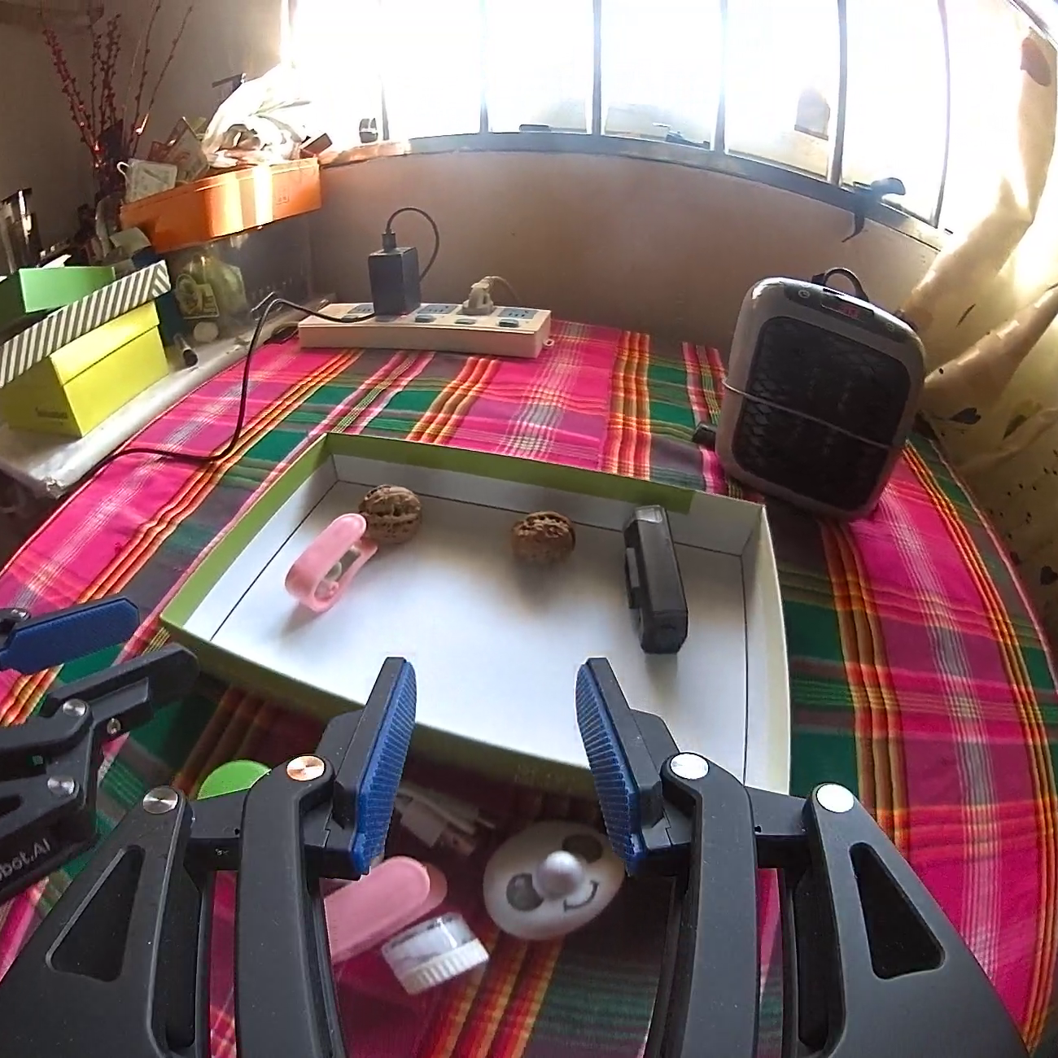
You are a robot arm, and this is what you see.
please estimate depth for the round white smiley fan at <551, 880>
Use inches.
Approx. 4.7 inches.

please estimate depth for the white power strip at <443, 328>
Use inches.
Approx. 16.8 inches.

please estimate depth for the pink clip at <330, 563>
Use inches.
Approx. 8.3 inches.

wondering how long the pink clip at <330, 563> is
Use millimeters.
Approx. 47 millimeters.

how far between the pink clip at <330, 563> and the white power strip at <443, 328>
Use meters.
Approx. 0.300 meters.

